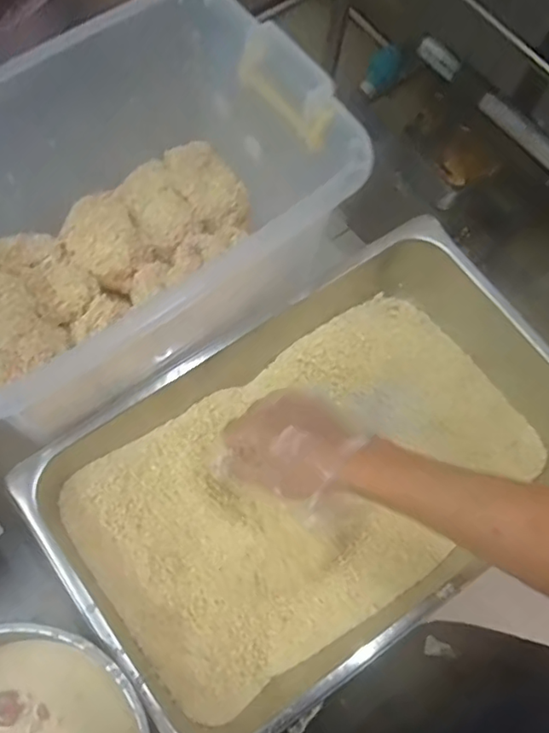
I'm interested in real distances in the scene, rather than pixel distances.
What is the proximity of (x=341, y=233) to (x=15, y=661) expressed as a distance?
1527 mm

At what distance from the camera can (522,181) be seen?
1.709 metres

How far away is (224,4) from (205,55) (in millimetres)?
49

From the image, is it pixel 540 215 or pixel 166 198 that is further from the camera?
pixel 540 215

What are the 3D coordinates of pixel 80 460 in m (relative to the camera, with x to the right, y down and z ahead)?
(-0.201, 0.097, 0.571)

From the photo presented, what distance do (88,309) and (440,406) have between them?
0.409m

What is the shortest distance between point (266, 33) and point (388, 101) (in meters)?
1.574

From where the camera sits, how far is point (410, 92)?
197.5 centimetres

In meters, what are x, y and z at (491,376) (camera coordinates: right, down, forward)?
(0.249, 0.016, 0.700)

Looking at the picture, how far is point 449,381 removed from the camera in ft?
2.257

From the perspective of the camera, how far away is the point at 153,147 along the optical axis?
693 millimetres

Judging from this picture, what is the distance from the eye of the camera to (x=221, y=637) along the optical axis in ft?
1.760

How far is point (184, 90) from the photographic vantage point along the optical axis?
2.154 ft

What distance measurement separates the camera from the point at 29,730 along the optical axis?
0.462 m

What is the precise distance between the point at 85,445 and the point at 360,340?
1.106 ft

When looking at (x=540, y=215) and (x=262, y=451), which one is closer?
(x=262, y=451)

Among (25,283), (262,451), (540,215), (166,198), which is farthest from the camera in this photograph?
(540,215)

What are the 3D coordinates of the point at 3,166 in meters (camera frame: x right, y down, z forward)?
(-0.277, -0.201, 0.593)

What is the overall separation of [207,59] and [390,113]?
1566 mm

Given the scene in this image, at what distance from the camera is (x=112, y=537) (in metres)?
0.550

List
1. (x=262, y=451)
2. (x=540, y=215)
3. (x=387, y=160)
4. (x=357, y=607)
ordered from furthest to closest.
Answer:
(x=540, y=215) > (x=387, y=160) > (x=357, y=607) > (x=262, y=451)

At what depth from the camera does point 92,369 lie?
0.572m

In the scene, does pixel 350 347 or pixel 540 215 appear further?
pixel 540 215
